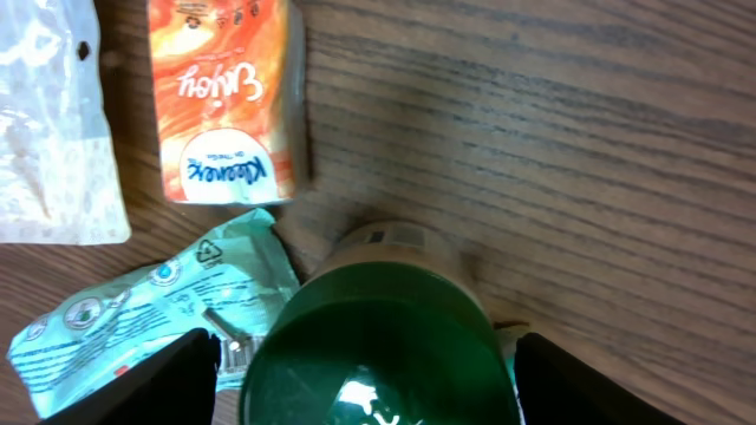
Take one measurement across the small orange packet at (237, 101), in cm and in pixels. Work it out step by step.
Physical size ~ 5.3 cm
Edges: (155, 103), (302, 101)
Size in pixels = sqrt((302 - 155)**2 + (103 - 101)**2) = 147 px
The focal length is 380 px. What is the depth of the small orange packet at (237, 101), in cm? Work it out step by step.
Depth = focal length * physical size / size in pixels = 380 * 5.3 / 147 = 13.7 cm
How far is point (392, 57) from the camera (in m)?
0.15
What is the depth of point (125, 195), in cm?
17.6
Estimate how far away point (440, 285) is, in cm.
9.6
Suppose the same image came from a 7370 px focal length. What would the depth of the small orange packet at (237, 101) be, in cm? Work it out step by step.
Depth = focal length * physical size / size in pixels = 7370 * 5.3 / 147 = 265.7 cm
